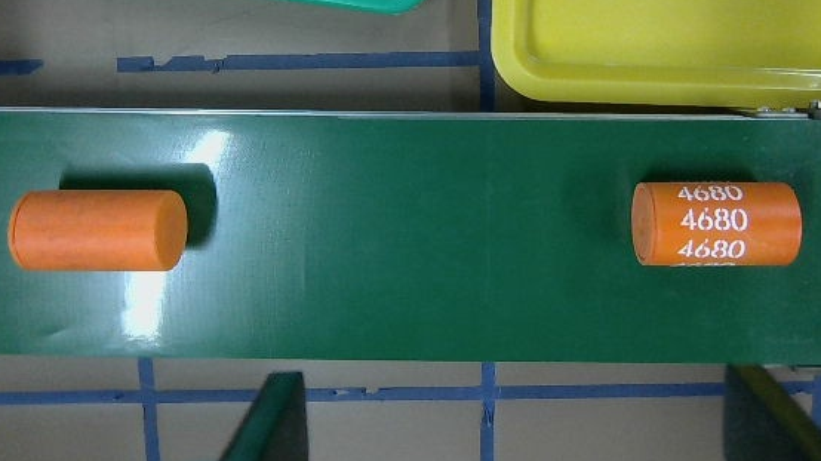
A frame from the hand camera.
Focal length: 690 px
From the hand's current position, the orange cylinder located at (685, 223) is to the right.
